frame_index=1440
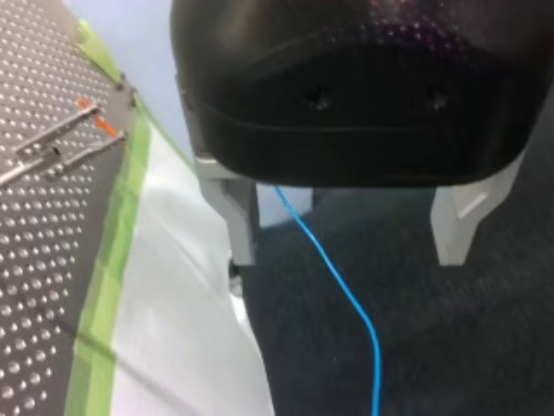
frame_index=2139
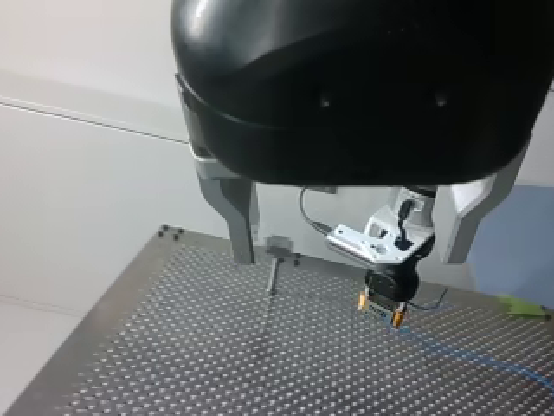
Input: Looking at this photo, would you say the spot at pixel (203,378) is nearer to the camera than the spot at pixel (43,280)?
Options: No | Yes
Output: Yes
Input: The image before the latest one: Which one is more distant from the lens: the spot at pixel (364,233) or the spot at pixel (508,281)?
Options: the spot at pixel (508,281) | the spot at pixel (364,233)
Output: the spot at pixel (364,233)
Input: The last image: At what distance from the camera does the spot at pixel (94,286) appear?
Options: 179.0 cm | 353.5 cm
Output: 179.0 cm
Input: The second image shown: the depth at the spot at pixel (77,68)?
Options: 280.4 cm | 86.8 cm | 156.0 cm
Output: 156.0 cm
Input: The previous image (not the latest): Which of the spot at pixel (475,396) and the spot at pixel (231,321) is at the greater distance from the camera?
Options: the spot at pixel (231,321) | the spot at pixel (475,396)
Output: the spot at pixel (231,321)
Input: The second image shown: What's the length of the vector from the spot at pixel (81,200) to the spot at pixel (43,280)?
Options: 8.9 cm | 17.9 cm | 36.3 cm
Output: 36.3 cm
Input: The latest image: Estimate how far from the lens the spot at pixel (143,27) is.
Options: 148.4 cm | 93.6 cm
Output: 148.4 cm
